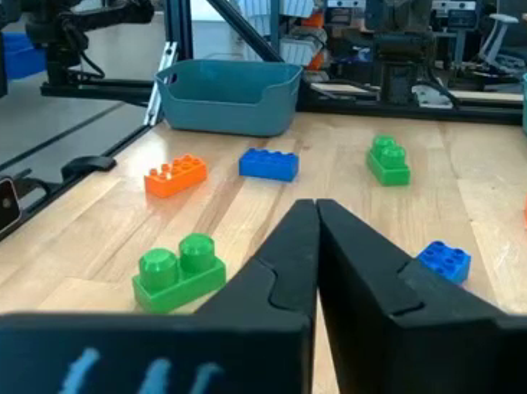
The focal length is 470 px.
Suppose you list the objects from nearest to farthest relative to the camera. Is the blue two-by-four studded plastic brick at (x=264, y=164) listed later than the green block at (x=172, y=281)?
yes
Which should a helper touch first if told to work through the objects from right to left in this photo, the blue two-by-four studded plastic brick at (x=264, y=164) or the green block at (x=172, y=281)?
the blue two-by-four studded plastic brick
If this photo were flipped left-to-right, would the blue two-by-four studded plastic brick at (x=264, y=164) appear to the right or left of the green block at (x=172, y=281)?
left
